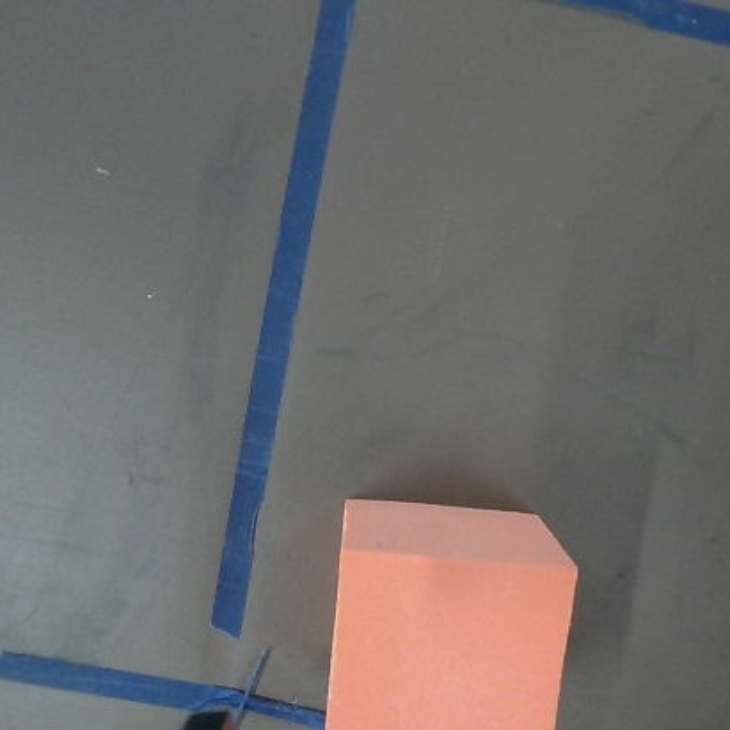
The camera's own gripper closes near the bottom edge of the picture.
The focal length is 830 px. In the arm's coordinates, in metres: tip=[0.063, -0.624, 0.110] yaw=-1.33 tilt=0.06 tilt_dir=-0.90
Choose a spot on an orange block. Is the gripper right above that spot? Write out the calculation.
Orange block: at (453, 595)
Spot straight below the gripper: (457, 639)
Gap right in the picture ≈ 0.000 m
Gap up in the picture ≈ 0.011 m
Picture right, in the arm's axes = (cos(yaw), sin(yaw)) = (cos(-1.33), sin(-1.33)) = (0.238, -0.971)
Picture up, in the arm's axes = (-sin(yaw), cos(yaw)) = (0.971, 0.238)
Move = gap right * picture right + gap up * picture up = 0.000 * (0.238, -0.971) + 0.011 * (0.971, 0.238) = (0.011, 0.003) m
Goal = tip + move = (0.063, -0.624) + (0.011, 0.003) = (0.074, -0.621) m
Length of the move = sqrt(0.011^2 + 0.003^2) = 0.011 m
Lined up (within 0.02 m)? 0.011 < 0.02, so yes
